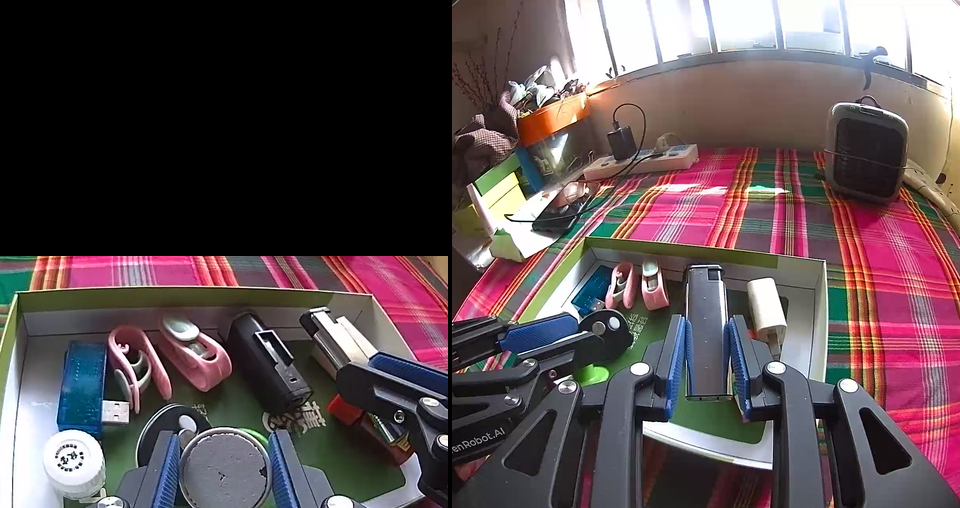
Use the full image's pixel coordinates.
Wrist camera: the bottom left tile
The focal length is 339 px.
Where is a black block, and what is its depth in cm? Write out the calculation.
Position in the image: (269, 365)
Endpoints: (245, 376), (288, 349)
Apparent size = sqrt((288 - 245)**2 + (376 - 349)**2) = 51 px
Physical size ~ 2.9 cm
Distance from the camera = focal length * physical size / apparent size = 339 * 2.9 / 51 = 19.3 cm
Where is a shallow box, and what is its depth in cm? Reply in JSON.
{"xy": [3, 365], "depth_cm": 13.7}
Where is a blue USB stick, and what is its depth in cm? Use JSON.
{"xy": [82, 387], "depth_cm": 15.5}
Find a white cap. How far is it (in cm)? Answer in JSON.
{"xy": [74, 460], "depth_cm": 12.7}
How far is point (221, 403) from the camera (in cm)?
18.6
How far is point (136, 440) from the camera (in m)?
0.160
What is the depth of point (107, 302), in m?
0.182
